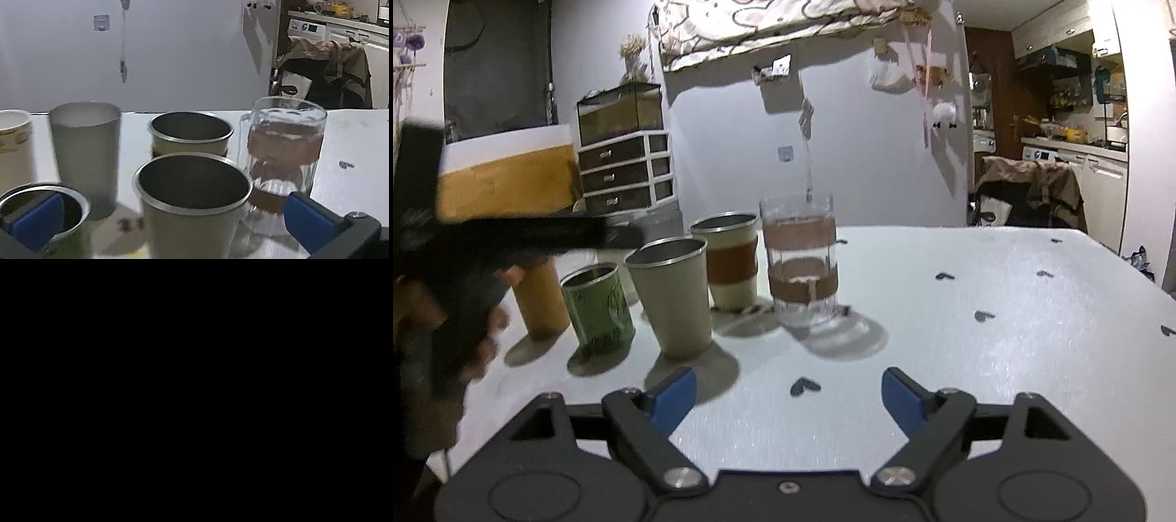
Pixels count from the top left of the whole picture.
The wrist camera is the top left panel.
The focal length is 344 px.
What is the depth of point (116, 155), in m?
0.347
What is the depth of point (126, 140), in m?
0.553
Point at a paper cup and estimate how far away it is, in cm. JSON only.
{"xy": [7, 151], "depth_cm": 31.7}
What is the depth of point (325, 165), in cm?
48.7
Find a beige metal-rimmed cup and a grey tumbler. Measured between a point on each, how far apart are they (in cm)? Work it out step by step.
Beige metal-rimmed cup: at (191, 216), depth ≈ 20.9 cm
Grey tumbler: at (85, 151), depth ≈ 31.8 cm
Offset across the image ≈ 9.9 cm
Depth offset = 31.8 - 20.9 = 10.9 cm
Straight-line distance = √(offset across the image² + depth offset²) = √(9.9² + 10.9²) = 14.7 cm
